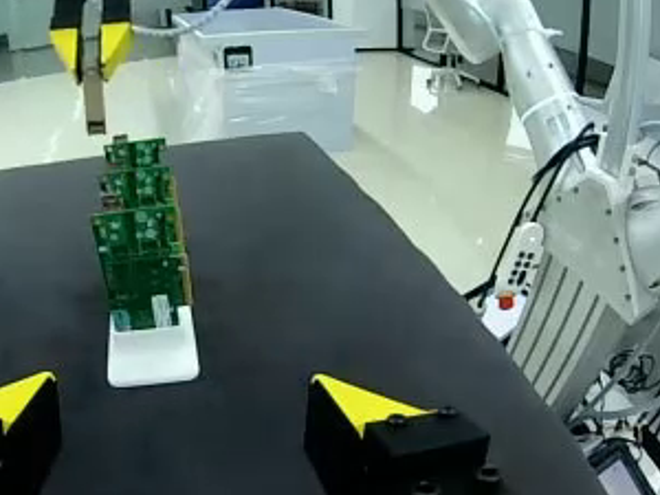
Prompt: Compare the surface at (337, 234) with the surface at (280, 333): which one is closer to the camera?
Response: surface at (280, 333)

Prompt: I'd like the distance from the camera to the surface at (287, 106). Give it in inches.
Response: 101.7

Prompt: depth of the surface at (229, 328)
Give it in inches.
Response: 17.2

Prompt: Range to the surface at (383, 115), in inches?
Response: 148.4

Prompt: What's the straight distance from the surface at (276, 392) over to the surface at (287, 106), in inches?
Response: 94.7

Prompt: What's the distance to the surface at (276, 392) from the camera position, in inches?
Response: 14.8

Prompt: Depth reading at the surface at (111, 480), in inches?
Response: 11.0

